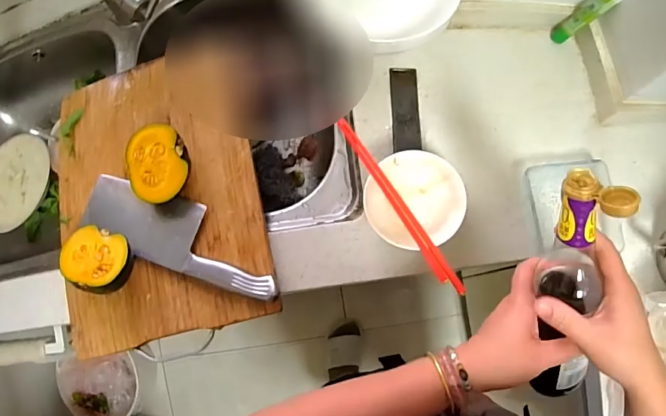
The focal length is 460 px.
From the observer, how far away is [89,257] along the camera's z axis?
0.492 meters

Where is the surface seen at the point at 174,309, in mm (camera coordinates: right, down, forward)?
(-194, 115, 526)

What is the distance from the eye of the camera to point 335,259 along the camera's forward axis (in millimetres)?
558

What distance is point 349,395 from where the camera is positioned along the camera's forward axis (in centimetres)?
34.4

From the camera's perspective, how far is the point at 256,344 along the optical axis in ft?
4.225

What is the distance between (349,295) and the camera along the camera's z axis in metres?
1.351

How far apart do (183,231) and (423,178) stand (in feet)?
0.964

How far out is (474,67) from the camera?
2.011ft

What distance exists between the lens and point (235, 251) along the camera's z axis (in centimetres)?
54.1

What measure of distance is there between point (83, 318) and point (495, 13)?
0.689 meters

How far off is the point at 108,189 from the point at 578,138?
654 millimetres

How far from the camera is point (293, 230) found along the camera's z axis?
22.51 inches

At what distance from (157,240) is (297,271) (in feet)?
0.590

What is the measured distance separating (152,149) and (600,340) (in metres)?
0.516

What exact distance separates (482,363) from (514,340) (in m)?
0.033

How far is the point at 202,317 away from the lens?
0.521m

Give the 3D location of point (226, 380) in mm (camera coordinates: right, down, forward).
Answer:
(-326, 496, 1277)

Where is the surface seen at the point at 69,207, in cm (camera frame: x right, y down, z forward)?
(-36.9, -1.4, 57.2)
